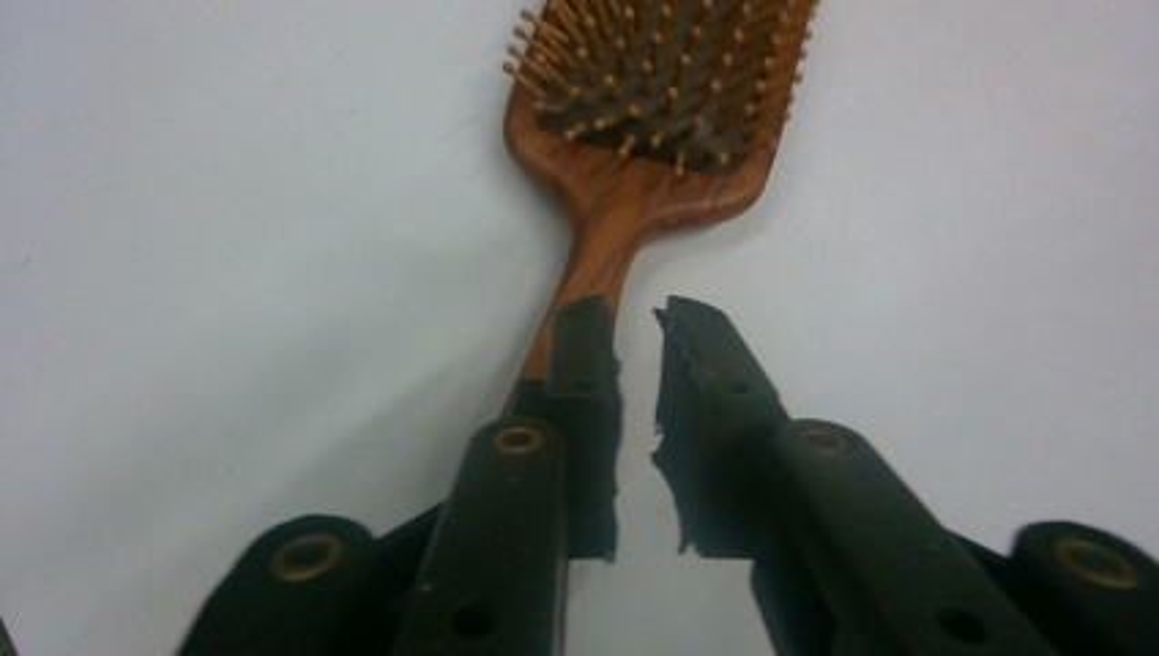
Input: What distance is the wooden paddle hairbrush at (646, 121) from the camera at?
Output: 0.169 m
